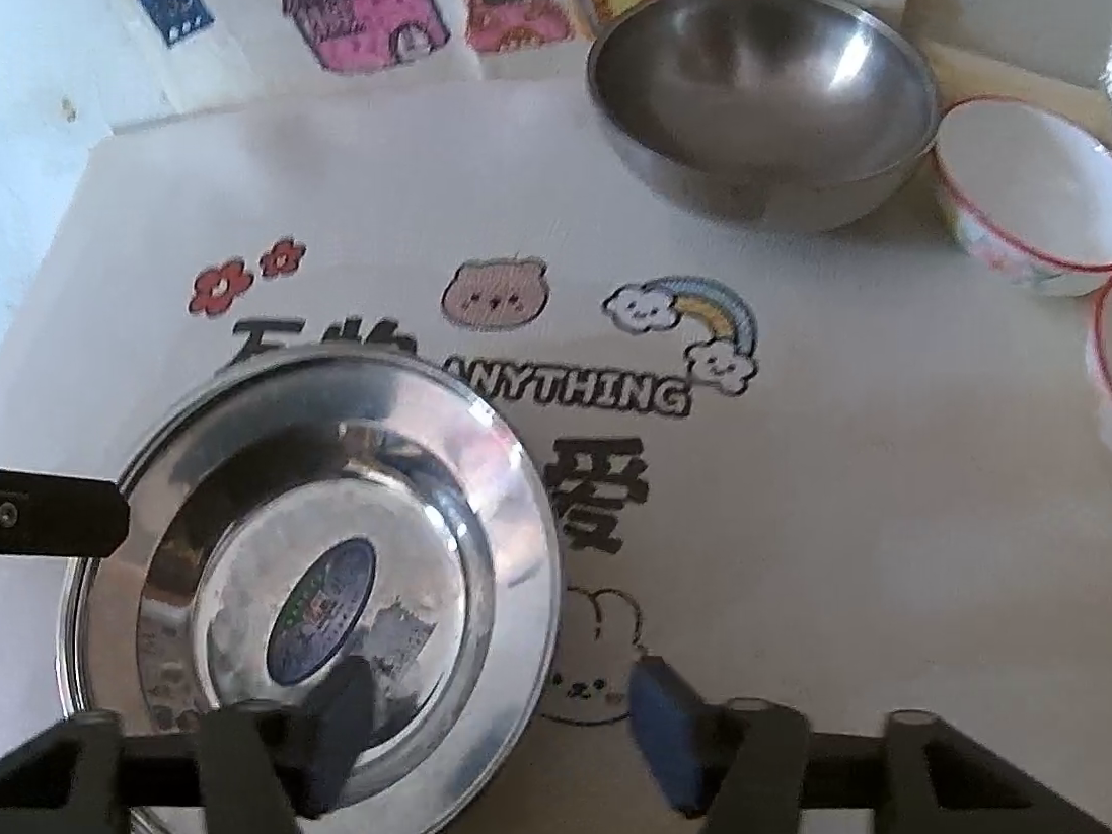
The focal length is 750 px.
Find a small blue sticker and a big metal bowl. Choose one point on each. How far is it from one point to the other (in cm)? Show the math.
Small blue sticker: at (322, 600), depth ≈ 23.0 cm
Big metal bowl: at (761, 103), depth ≈ 24.4 cm
Gap in the image plane ≈ 23.7 cm
Depth gap = 24.4 - 23.0 = 1.4 cm
Total distance = √(gap in the image plane² + depth gap²) = √(23.7² + 1.4²) = 23.7 cm
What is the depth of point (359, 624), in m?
0.224
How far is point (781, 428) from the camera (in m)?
0.228
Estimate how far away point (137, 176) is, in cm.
35.9
